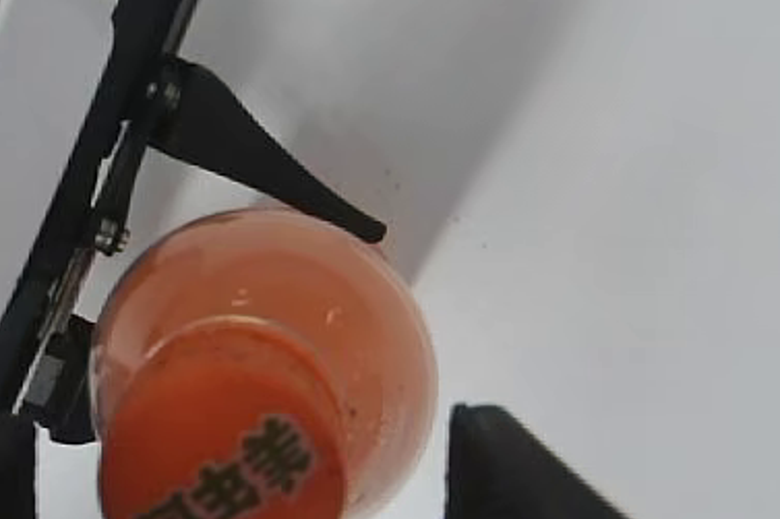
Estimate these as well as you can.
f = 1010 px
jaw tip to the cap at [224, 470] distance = 0.8 centimeters.
